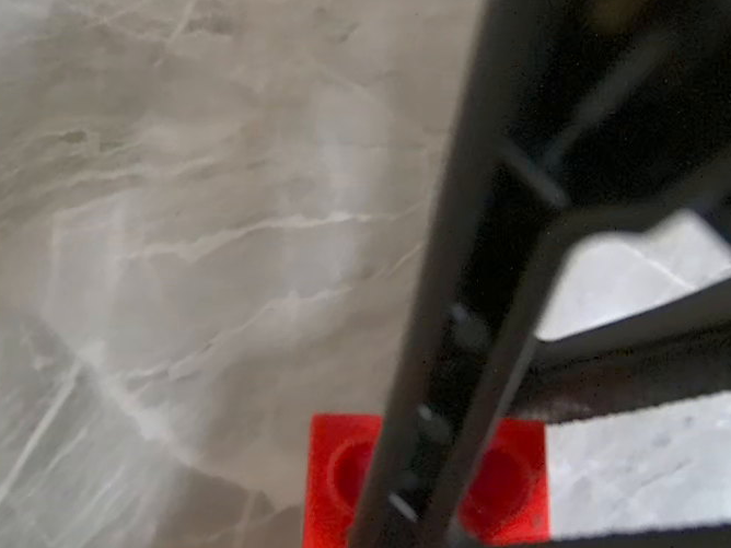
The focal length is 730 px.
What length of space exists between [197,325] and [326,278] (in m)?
0.026

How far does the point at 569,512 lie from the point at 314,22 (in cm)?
11.0

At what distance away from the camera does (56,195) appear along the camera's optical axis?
15.2cm

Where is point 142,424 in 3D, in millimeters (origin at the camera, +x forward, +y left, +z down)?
(139, 40, 26)

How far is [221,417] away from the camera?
0.459 feet

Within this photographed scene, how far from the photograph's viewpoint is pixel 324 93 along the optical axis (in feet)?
0.522

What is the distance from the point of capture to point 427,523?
2.86 inches

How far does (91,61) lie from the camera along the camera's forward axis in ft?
0.530

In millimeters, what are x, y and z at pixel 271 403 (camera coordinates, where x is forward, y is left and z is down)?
(140, 17, 23)

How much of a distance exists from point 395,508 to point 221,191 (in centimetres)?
9.4

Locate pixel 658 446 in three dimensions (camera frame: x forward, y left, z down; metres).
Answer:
(0.138, -0.056, 0.031)

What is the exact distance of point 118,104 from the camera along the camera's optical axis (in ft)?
0.520

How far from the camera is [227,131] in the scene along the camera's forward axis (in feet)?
0.514

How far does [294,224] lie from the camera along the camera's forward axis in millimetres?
151

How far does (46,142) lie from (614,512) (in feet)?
0.430

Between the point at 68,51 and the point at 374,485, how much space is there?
0.420 feet

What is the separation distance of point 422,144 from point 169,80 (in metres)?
0.056

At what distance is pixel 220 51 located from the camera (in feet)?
0.532
